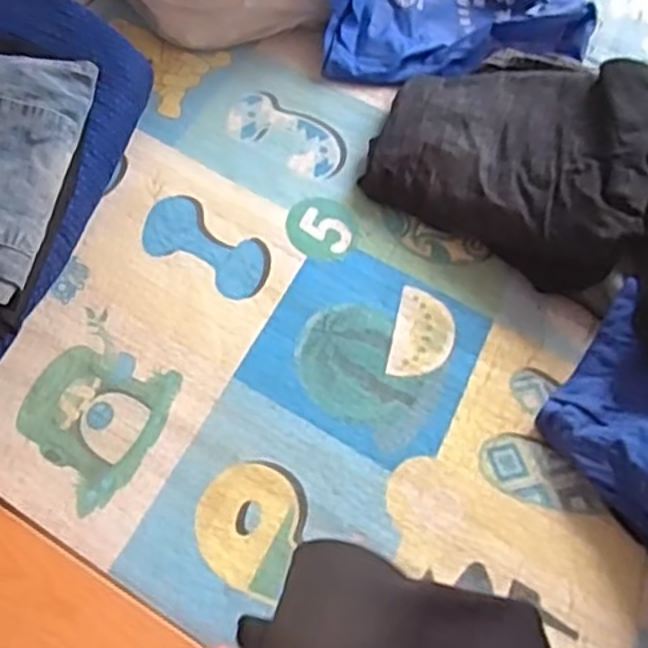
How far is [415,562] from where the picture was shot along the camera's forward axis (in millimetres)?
746

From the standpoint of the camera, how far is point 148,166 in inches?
34.26

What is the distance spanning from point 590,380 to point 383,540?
10.78 inches

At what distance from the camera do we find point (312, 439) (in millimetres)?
773

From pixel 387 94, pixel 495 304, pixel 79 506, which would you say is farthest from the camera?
pixel 387 94

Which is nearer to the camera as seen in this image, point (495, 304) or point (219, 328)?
point (219, 328)

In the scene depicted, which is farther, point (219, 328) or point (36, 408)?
point (219, 328)

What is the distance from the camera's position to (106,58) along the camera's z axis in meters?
0.82

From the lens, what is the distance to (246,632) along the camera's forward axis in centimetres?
62.3

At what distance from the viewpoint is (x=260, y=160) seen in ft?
3.02

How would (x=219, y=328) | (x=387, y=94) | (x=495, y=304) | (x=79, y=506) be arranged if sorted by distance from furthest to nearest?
1. (x=387, y=94)
2. (x=495, y=304)
3. (x=219, y=328)
4. (x=79, y=506)

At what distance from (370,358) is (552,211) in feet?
0.80

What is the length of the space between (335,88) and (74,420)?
535mm

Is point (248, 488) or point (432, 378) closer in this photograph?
point (248, 488)

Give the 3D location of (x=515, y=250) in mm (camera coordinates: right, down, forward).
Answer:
(198, -81, 879)

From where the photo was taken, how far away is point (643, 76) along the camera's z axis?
3.010 feet

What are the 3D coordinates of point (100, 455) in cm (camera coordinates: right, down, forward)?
(-20.1, 11.7, 71.7)

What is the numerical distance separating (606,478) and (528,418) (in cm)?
8.3

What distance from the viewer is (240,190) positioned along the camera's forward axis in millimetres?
889

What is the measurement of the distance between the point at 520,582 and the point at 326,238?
372 mm

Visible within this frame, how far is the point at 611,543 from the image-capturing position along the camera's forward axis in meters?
0.79

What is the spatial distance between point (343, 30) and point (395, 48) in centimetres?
7.3

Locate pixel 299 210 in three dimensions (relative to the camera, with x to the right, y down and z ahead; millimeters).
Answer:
(-28, -129, 893)
